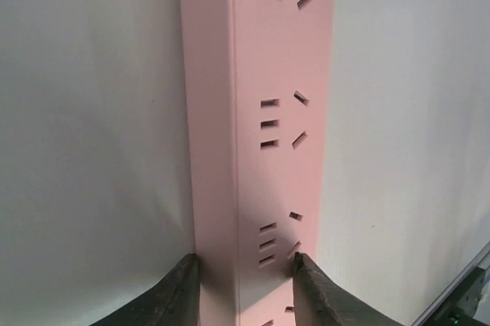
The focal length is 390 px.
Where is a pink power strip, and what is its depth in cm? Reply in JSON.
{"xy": [255, 40], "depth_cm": 10.7}
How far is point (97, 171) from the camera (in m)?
0.117
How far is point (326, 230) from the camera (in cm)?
21.2
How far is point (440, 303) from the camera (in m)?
0.389
